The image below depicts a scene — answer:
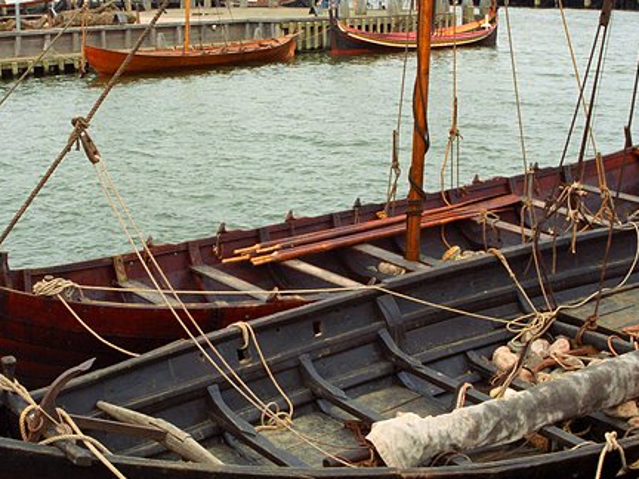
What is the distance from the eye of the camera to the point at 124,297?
12.3 metres

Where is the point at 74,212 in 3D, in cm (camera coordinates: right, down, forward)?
(-579, -65, 2338)

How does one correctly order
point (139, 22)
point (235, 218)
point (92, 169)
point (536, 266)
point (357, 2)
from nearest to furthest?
point (536, 266) → point (235, 218) → point (92, 169) → point (139, 22) → point (357, 2)

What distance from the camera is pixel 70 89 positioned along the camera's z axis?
42.8 metres

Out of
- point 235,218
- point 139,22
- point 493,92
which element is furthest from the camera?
point 139,22

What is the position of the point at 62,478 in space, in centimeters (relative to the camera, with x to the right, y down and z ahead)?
(-182, 169, 703)

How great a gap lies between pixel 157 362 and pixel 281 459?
60.9 inches

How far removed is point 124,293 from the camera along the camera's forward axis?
40.5 ft

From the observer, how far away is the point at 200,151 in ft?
101

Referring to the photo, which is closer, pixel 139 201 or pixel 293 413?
pixel 293 413

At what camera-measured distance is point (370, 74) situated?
50.3m

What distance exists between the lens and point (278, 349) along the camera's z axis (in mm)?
9948

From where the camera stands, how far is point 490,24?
62.6 metres

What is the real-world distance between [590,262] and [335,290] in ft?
11.9

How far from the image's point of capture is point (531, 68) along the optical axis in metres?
53.0

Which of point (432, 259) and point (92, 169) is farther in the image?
point (92, 169)

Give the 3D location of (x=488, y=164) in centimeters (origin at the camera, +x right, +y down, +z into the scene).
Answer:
(497, -220, 2934)

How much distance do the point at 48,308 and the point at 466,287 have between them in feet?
15.5

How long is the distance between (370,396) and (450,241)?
5.47 m

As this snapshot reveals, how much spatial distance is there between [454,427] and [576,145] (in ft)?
83.4

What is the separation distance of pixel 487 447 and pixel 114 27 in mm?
44361

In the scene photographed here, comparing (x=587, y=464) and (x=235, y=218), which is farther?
(x=235, y=218)

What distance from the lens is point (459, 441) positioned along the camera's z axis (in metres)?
8.35
